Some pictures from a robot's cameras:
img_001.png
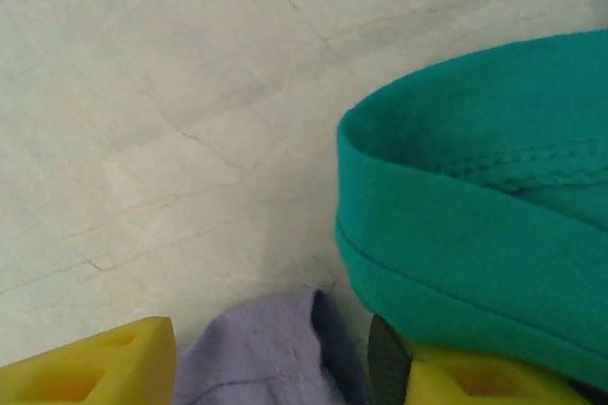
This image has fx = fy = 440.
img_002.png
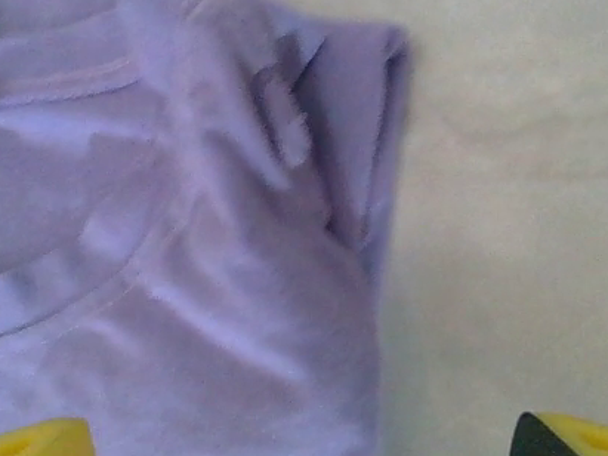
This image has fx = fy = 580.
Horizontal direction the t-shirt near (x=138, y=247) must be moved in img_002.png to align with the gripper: right.
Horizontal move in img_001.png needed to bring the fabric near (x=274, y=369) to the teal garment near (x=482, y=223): right.
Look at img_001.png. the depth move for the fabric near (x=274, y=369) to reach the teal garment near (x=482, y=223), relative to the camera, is closer
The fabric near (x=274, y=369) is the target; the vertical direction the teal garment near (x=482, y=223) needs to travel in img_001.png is down.
